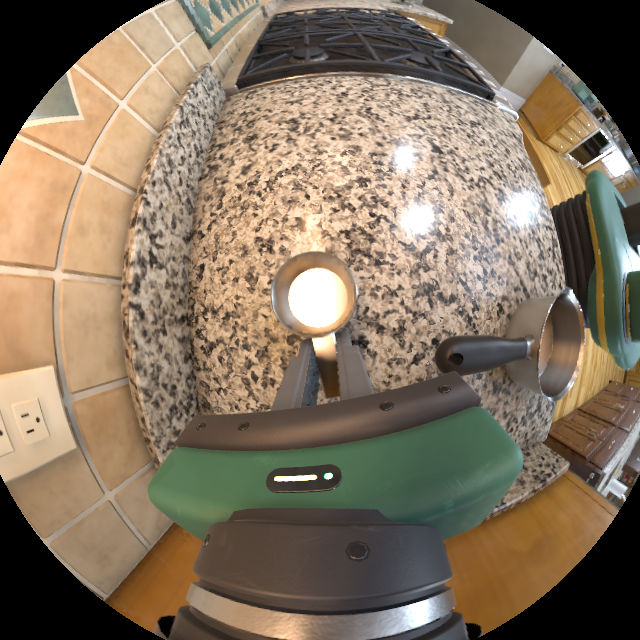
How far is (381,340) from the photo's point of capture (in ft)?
0.74

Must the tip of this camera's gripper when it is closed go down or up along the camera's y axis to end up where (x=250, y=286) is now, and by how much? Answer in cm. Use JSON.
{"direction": "up", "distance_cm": 6.3}

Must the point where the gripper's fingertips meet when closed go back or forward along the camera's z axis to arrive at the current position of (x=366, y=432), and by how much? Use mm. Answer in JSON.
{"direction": "back", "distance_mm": 130}

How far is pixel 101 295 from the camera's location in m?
0.12

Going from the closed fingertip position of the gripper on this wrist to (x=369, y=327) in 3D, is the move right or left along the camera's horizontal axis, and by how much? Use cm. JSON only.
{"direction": "right", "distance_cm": 4.7}

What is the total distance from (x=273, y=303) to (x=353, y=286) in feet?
0.21

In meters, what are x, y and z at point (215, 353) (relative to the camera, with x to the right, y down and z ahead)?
(-0.131, 0.042, 0.245)

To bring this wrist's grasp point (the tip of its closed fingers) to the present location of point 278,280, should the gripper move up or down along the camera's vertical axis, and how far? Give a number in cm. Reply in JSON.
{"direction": "up", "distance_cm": 5.6}

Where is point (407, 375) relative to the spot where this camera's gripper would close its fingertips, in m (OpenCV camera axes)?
(0.093, 0.039, 0.040)

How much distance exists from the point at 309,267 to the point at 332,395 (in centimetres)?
11.3

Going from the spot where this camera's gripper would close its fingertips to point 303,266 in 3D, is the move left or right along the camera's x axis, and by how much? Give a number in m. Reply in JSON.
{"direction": "left", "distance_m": 0.021}

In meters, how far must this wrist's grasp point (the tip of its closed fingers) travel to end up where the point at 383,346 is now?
0.08

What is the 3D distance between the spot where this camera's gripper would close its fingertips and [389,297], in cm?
9.3

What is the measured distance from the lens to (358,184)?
22.2 centimetres

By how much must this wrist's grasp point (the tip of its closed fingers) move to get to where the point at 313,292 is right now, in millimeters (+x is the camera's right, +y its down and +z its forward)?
(-12, -49, 12)

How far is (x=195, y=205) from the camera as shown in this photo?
24.3cm

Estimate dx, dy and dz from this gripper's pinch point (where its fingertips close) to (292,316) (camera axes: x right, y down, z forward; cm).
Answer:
(-3.1, -2.7, 0.7)

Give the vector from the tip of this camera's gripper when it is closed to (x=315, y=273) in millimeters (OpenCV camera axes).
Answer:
(-11, -67, 11)

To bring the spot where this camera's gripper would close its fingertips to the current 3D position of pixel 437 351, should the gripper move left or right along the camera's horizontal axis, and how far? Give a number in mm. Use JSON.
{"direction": "right", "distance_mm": 77}

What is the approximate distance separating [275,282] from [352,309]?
64mm
